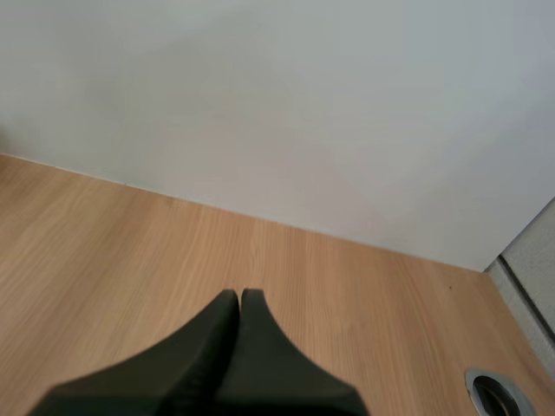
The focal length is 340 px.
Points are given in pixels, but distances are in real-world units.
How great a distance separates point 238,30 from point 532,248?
0.516 metres

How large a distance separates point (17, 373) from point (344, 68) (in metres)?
0.437

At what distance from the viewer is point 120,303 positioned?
1.172 feet

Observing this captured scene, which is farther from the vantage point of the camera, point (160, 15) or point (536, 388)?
point (536, 388)

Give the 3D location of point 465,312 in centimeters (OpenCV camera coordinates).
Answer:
(27.1, 14.8, 48.6)

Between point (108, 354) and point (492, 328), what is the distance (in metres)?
0.494

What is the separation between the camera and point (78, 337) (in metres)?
0.320

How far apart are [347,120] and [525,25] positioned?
0.667 ft

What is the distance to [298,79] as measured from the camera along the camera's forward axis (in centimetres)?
39.5

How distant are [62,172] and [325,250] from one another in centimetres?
40.5

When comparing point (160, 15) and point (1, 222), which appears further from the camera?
point (1, 222)

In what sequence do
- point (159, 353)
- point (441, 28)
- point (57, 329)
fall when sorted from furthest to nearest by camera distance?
point (441, 28)
point (57, 329)
point (159, 353)

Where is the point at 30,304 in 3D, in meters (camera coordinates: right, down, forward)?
(-0.248, 0.093, 0.332)

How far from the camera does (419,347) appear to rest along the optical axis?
16.47 inches

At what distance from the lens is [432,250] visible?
1.795 feet

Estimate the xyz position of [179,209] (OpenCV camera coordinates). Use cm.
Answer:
(-14.8, -0.3, 49.4)

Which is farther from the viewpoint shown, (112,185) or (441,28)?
(112,185)

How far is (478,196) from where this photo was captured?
0.480m

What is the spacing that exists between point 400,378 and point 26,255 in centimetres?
44.2

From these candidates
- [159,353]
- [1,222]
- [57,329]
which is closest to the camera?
[159,353]

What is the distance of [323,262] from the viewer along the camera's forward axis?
0.488 meters

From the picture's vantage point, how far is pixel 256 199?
0.505 metres

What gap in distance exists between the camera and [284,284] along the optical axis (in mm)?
438
